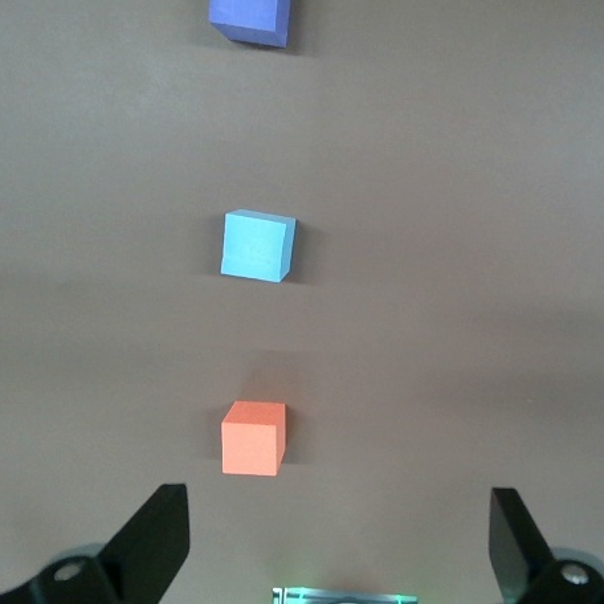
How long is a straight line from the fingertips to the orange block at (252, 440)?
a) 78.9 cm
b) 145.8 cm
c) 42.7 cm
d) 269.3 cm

c

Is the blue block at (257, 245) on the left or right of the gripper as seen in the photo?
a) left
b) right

a

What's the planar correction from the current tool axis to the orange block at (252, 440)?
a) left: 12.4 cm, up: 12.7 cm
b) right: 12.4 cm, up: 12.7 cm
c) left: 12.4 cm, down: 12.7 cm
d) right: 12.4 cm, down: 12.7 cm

c

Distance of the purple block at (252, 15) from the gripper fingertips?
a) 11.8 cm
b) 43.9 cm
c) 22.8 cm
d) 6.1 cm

b

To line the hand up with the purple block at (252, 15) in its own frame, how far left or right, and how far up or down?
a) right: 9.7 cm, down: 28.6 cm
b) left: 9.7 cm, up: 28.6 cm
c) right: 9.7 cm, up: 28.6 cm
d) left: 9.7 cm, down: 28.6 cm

b

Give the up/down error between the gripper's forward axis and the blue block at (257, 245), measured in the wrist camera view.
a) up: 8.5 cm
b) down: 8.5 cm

a

